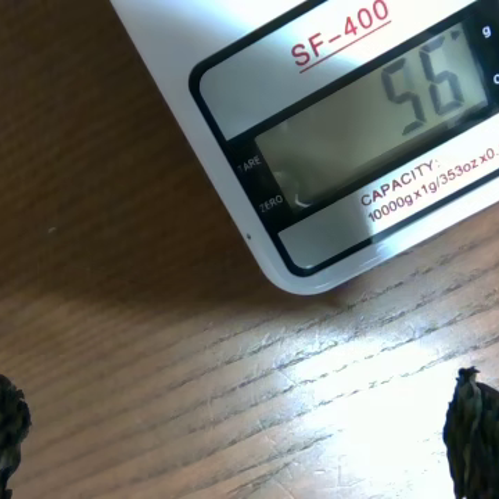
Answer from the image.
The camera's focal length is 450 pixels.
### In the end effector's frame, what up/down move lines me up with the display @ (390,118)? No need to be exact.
2 inches up

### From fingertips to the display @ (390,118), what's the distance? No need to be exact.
~3 inches

